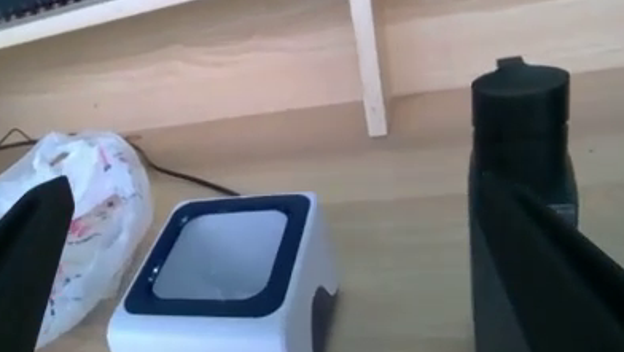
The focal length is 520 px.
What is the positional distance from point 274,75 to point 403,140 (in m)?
0.18

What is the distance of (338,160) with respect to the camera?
0.47 m

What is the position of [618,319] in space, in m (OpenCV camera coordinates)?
(0.047, 0.023, 0.087)

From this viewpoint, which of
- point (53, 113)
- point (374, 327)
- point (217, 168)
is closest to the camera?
point (374, 327)

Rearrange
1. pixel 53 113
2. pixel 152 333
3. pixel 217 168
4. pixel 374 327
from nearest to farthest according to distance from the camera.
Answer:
1. pixel 152 333
2. pixel 374 327
3. pixel 217 168
4. pixel 53 113

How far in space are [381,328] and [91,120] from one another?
1.761ft

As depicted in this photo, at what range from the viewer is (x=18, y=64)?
2.138 ft

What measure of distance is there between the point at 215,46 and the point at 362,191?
275 mm

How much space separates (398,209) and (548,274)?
0.942 feet

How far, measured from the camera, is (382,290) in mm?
316

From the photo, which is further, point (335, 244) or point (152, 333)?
point (335, 244)

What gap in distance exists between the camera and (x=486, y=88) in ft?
0.65

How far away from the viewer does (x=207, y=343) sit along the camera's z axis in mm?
221

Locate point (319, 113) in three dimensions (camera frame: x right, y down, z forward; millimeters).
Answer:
(5, -67, 572)

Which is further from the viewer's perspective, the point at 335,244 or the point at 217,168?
the point at 217,168

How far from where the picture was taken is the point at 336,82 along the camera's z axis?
581 millimetres

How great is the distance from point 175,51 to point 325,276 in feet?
1.32

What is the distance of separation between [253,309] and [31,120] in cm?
62.1

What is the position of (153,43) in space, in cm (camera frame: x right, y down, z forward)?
(-18.7, -15.5, 59.8)

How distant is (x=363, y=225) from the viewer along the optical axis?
0.38m

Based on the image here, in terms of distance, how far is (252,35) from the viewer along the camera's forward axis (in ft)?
1.88

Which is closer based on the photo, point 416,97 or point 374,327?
point 374,327

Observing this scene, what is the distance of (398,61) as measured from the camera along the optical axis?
0.57 meters
